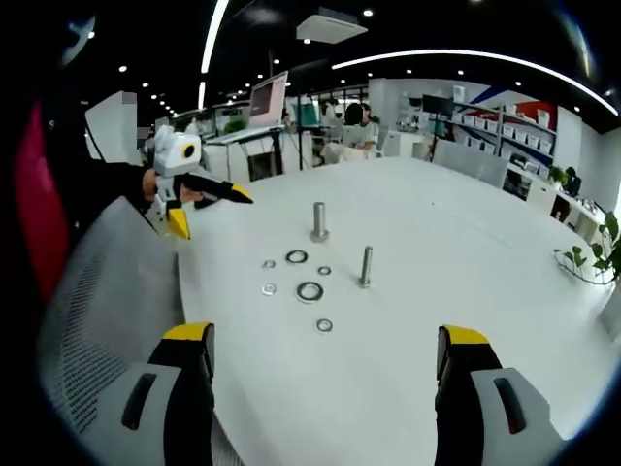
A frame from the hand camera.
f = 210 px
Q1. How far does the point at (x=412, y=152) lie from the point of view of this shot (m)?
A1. Maybe 3.12 meters.

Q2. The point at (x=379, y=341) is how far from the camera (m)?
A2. 0.19 meters from the camera.

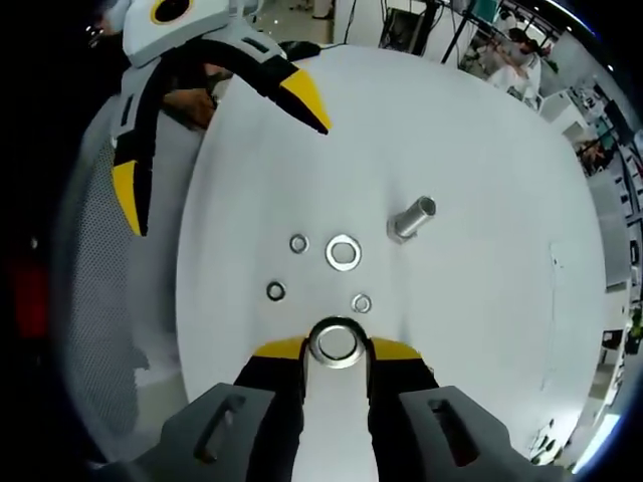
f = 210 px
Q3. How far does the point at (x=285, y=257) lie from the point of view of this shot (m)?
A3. Maybe 0.21 meters.

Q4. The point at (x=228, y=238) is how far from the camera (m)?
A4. 0.21 meters from the camera.

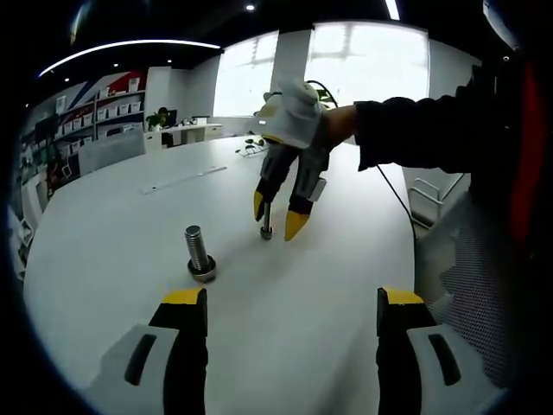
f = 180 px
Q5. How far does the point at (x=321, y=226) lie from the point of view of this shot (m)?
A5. Maybe 0.33 meters.

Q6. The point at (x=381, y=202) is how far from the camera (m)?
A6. 0.47 meters from the camera.

